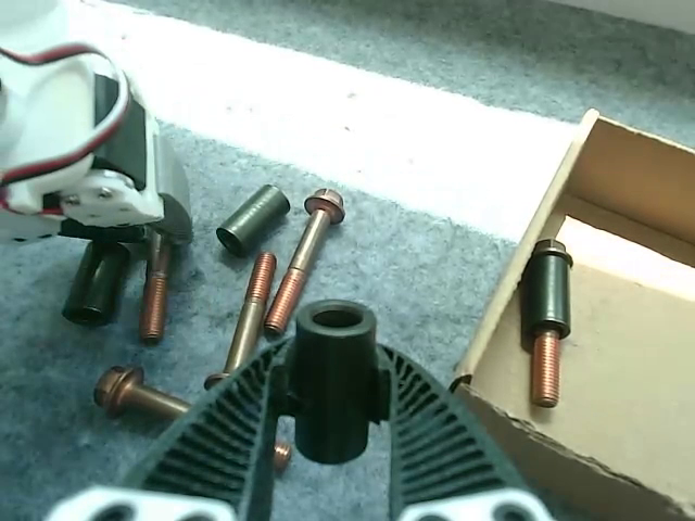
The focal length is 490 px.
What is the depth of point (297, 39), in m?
0.335
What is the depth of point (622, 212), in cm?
25.5
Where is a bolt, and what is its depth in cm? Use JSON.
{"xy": [324, 205], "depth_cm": 23.4}
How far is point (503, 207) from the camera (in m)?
0.258
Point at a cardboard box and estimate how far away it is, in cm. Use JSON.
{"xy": [614, 449], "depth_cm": 18.9}
